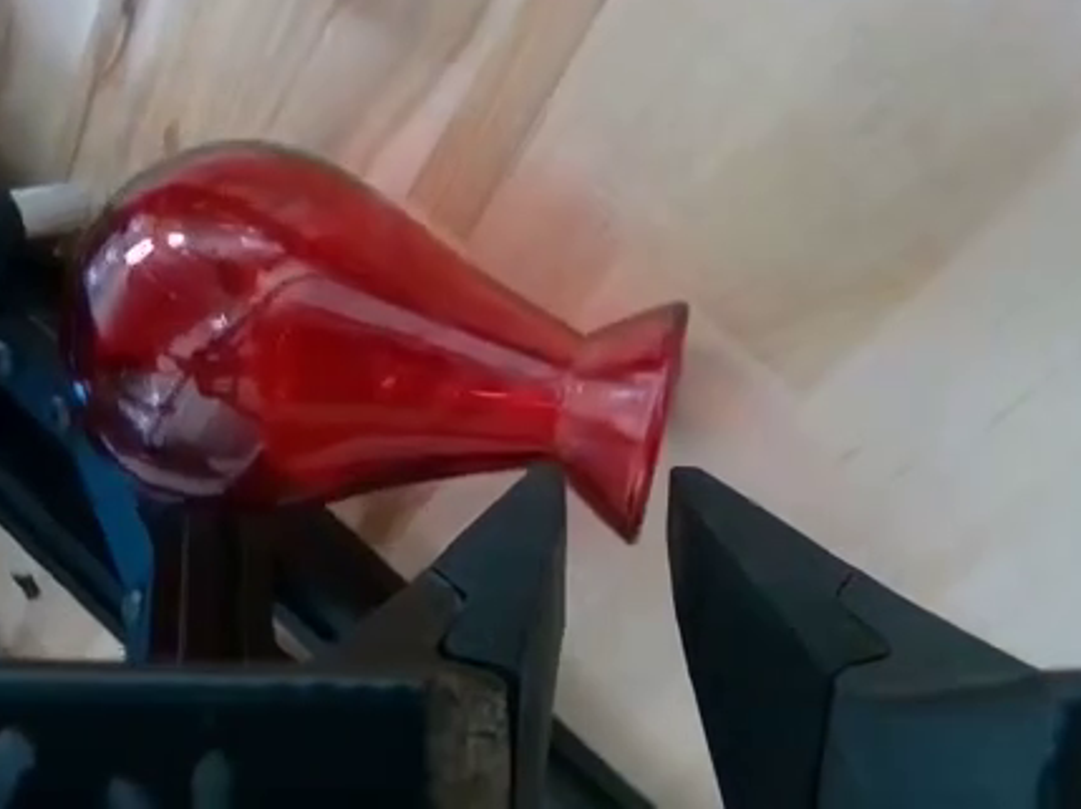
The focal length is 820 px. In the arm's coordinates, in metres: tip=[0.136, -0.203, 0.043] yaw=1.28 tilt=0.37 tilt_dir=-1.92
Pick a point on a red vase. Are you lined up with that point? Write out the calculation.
Red vase: pixel (308, 364)
Spot straight below the gripper: (713, 367)
Offset right in the image ≈ -0.055 m
Offset up in the image ≈ 0.012 m
Image right, in the arm's axes = (cos(yaw), sin(yaw)) = (cos(1.28), sin(1.28)) = (0.287, 0.958)
Image up, in the arm's axes = (-sin(yaw), cos(yaw)) = (-0.958, 0.287)
Move = offset right · image right + offset up · image up = -0.055 · (0.287, 0.958) + 0.012 · (-0.958, 0.287) = (-0.027, -0.049) m
Target = tip + move = (0.136, -0.203) + (-0.027, -0.049) = (0.109, -0.252) m
Distance to move = √((-0.027)² + (-0.049)²) = 0.056 m
Lined up (within 0.02 m)? 0.056 ≥ 0.02, so no
